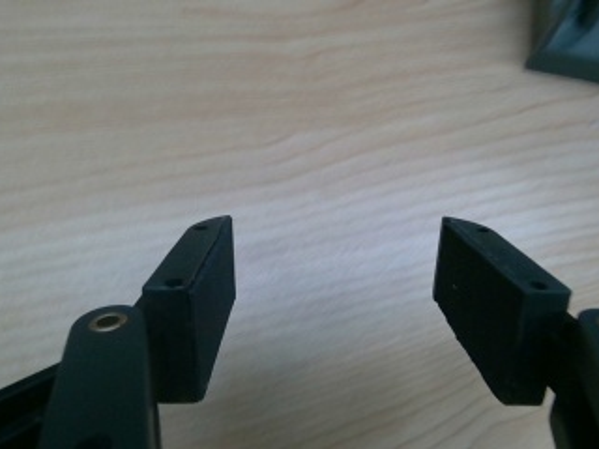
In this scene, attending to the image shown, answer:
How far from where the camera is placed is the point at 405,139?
0.578ft

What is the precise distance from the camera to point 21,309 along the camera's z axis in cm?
12.6

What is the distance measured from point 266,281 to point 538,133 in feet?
0.469

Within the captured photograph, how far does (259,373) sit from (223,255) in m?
0.049

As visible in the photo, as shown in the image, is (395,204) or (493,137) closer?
(395,204)

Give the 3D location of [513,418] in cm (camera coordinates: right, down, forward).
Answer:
(6.5, 5.8, 12.2)

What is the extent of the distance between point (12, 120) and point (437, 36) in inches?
8.07

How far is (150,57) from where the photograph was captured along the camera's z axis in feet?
0.613

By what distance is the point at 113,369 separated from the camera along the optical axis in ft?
0.184

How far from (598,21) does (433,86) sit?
0.276 ft

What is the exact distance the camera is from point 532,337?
2.80 inches

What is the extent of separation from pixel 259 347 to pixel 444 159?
0.109 metres

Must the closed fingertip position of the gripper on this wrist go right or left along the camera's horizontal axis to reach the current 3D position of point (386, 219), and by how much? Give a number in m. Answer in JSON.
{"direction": "right", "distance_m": 0.023}

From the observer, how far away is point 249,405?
11.9 centimetres

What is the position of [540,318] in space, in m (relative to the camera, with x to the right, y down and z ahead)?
(0.042, 0.016, 0.070)

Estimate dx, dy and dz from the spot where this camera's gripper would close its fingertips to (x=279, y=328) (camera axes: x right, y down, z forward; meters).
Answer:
(-0.016, 0.027, 0.018)

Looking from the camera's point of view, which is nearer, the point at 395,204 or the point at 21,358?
the point at 21,358

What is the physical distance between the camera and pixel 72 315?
126 millimetres

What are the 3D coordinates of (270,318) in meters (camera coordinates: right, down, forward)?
(-0.009, 0.031, 0.132)

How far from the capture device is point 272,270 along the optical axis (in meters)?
0.140

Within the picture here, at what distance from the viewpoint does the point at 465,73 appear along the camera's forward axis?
20.2cm

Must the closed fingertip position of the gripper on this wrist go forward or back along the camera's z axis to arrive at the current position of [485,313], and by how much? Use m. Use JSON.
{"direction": "back", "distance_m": 0.032}

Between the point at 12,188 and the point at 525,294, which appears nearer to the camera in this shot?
the point at 525,294

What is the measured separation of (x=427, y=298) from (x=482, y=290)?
6.0cm

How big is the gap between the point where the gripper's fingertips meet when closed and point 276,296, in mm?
34

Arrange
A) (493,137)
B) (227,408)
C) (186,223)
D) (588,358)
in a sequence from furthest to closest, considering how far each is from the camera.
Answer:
(493,137) → (186,223) → (227,408) → (588,358)

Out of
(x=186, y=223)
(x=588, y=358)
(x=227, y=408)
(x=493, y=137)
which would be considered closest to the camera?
(x=588, y=358)
